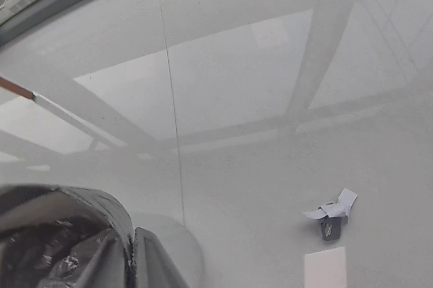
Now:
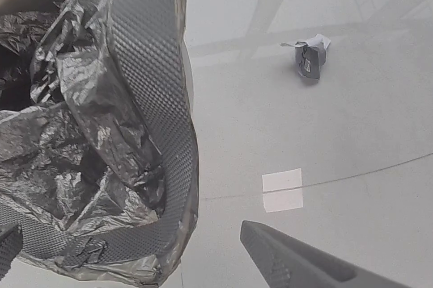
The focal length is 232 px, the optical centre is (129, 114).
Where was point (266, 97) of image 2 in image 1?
[283, 257]
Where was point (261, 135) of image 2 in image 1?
out of view
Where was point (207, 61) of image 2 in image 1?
[229, 220]
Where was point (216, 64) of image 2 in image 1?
[238, 223]
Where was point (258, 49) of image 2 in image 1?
[280, 209]
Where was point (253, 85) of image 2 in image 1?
[272, 245]
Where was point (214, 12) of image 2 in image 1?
[240, 169]
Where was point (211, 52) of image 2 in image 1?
[234, 211]
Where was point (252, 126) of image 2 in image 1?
[266, 283]
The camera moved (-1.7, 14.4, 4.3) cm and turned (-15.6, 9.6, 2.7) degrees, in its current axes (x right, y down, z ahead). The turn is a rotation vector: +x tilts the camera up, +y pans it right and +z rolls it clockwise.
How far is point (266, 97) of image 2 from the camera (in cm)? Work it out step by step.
In image 1: (283, 257)
Lens distortion: too large to triangulate
Depth by eye ≈ 31.7 cm
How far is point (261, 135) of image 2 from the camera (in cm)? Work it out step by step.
In image 1: out of view, so can't triangulate
Depth by eye ≈ 31.6 cm
